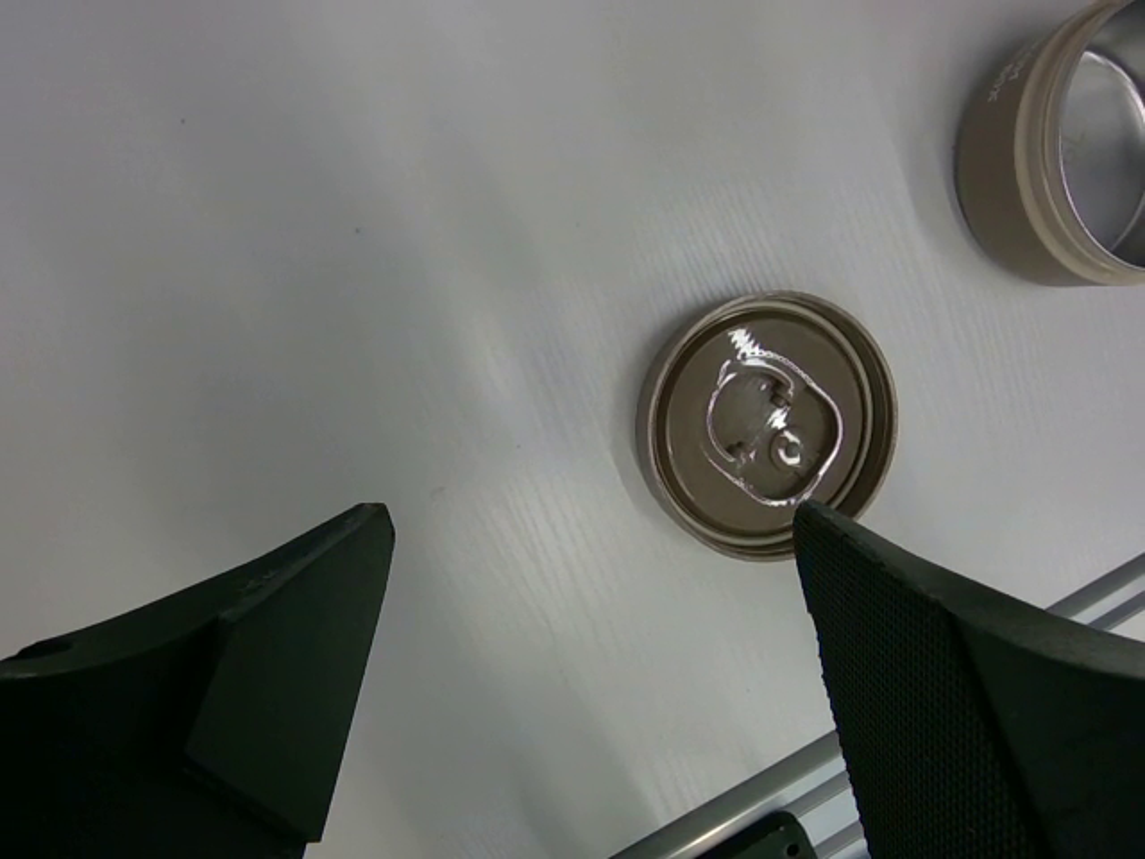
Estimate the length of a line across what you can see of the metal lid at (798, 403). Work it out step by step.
True size ~ 11.8 cm
Endpoints: (654, 491), (880, 354)
Size in pixels = sqrt((880 - 654)**2 + (491 - 354)**2) = 264 px
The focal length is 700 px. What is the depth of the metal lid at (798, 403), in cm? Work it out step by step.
Depth = focal length * true size / size in pixels = 700 * 11.8 / 264 = 31.3 cm
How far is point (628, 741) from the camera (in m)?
0.317
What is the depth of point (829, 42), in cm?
29.6
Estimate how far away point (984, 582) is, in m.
0.349
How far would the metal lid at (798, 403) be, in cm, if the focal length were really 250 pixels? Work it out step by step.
Depth = focal length * true size / size in pixels = 250 * 11.8 / 264 = 11.2 cm
